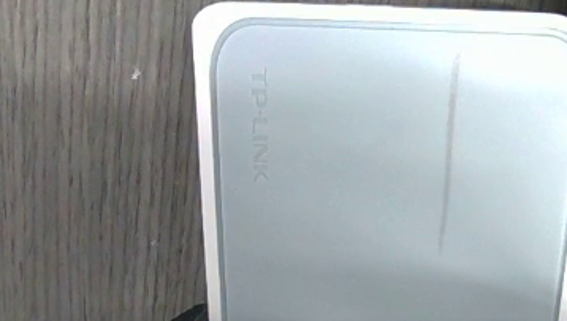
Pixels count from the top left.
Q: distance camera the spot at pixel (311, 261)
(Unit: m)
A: About 0.125 metres from the camera.
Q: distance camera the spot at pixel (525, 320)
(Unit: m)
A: About 0.124 metres from the camera.
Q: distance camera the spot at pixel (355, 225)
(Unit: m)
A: About 0.122 metres from the camera.
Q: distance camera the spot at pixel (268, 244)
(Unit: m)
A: About 0.125 metres from the camera.
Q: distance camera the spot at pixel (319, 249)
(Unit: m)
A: About 0.124 metres from the camera.
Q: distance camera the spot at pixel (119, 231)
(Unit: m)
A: About 0.150 metres from the camera.
